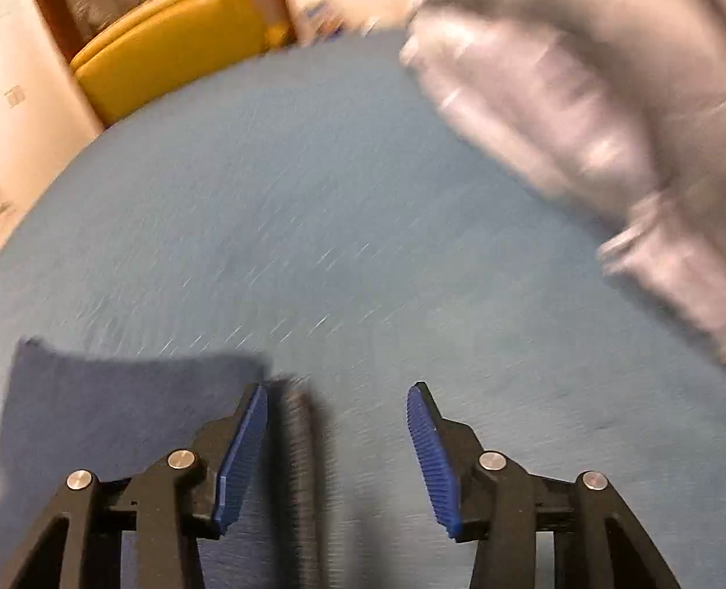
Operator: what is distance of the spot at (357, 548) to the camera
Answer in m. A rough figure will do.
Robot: The spot at (357, 548) is at a depth of 0.16m.
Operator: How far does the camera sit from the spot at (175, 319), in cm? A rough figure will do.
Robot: The estimated depth of the spot at (175, 319) from the camera is 30cm.
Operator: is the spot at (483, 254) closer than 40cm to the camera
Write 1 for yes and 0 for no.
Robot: 1
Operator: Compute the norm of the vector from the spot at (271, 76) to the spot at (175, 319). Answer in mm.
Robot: distance from the spot at (271, 76) to the spot at (175, 319) is roughly 843mm
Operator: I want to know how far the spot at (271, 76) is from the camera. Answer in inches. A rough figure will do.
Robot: The estimated depth of the spot at (271, 76) from the camera is 33in.
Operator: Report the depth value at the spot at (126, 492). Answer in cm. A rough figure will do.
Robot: Looking through the camera, the spot at (126, 492) is about 6cm away.
